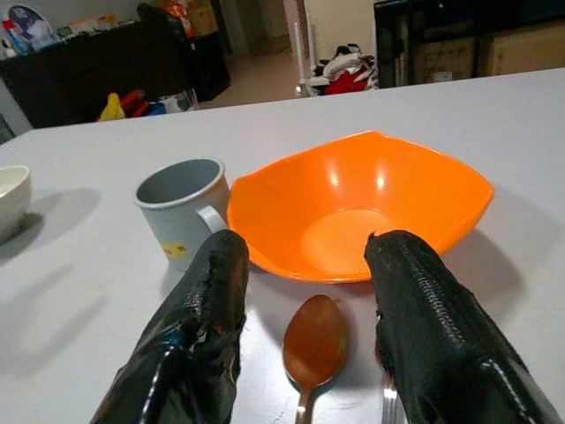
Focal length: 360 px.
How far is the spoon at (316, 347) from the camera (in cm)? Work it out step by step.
True size ~ 6.7 cm
Edges: (316, 295), (316, 397)
Apparent size = 397 - 295 = 102 px
Distance = focal length * true size / apparent size = 360 * 6.7 / 102 = 23.6 cm
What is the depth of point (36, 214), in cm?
50.3
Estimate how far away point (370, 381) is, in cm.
21.2
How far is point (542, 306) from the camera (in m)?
0.230
